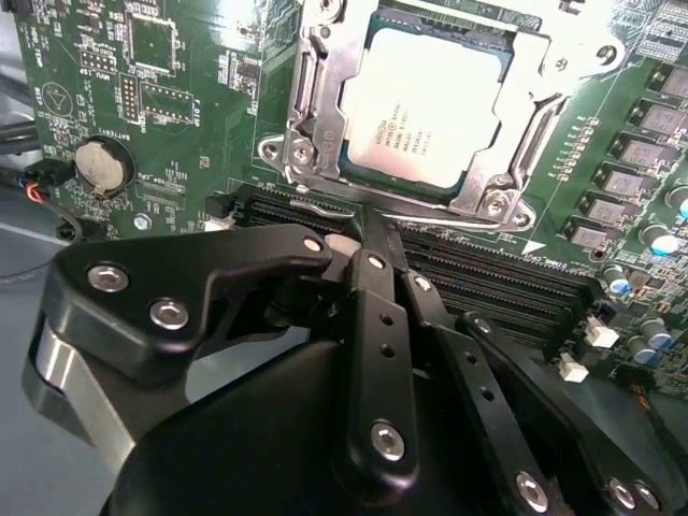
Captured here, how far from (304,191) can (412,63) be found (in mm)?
58

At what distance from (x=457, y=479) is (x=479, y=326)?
53mm

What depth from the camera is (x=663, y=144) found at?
13.3cm

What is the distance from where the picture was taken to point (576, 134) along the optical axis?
137 millimetres

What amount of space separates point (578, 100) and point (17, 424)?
19.6 centimetres

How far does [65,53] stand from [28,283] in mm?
89

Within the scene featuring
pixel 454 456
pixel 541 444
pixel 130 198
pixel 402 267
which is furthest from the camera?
pixel 130 198

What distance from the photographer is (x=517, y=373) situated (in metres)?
0.104

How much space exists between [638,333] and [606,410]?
0.035m

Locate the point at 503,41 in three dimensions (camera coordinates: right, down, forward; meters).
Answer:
(0.047, -0.062, 0.122)

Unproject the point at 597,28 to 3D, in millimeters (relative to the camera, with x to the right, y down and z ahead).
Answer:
(72, -65, 119)

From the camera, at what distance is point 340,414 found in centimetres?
6.8

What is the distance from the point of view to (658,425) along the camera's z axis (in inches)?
6.65

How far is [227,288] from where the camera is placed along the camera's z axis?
8.8cm

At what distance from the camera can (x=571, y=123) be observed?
0.135 metres

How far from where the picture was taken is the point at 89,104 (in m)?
0.161

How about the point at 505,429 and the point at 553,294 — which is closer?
the point at 505,429

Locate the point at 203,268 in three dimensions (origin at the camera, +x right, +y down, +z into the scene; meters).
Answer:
(-0.027, 0.002, 0.083)

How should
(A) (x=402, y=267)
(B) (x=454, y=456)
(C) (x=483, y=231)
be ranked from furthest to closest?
(C) (x=483, y=231), (A) (x=402, y=267), (B) (x=454, y=456)

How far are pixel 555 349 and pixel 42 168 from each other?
21.9 centimetres

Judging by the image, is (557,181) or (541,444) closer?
(541,444)

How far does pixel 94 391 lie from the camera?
6.5cm
